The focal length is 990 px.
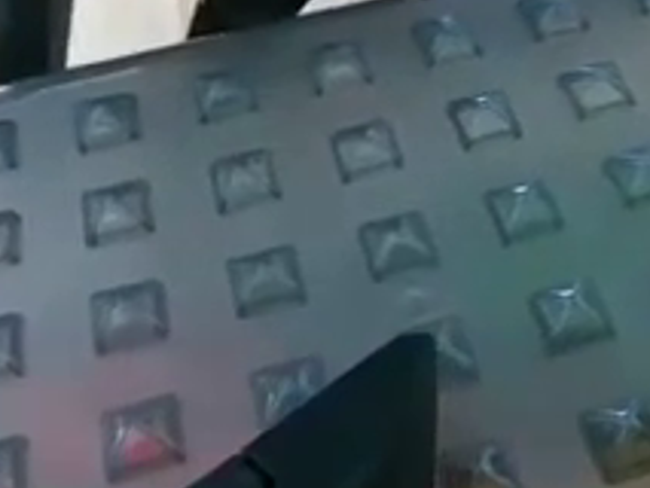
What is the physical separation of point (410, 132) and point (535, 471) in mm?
58

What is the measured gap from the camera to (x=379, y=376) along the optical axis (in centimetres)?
9.2

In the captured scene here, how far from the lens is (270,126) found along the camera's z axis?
0.159 m

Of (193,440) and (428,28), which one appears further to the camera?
(428,28)

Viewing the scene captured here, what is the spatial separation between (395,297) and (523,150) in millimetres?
31

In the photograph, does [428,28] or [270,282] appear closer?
[270,282]

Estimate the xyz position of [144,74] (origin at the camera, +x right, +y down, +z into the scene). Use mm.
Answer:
(-29, -28, 171)

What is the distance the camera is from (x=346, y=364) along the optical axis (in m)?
0.134

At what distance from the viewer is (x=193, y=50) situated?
0.173 metres

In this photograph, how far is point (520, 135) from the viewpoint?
0.149m

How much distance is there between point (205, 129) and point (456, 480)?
0.233 ft

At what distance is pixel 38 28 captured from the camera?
0.189m

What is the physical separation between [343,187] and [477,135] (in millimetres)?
22

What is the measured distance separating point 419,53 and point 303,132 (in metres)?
0.024

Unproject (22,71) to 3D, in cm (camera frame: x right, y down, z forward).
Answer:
(-5.5, -3.3, 19.5)

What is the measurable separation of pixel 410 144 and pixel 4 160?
0.064m

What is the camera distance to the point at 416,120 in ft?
0.507

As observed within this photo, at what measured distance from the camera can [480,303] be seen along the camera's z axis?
0.135 meters

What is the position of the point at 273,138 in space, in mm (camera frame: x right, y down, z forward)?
(-7, -17, 158)

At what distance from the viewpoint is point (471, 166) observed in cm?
14.7
